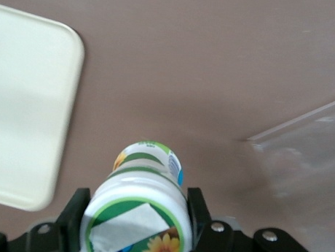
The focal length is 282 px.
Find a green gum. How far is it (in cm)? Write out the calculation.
Location: (136, 218)
Edges: (86, 208), (187, 208)
Span in pixels = 187 - 86 = 101 px
Physical span ≈ 4.6 cm
Depth = focal length * physical span / span in pixels = 282 * 4.6 / 101 = 12.8 cm
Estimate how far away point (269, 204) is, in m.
0.41
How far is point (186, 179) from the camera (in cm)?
40.1
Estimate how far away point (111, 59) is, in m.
0.37
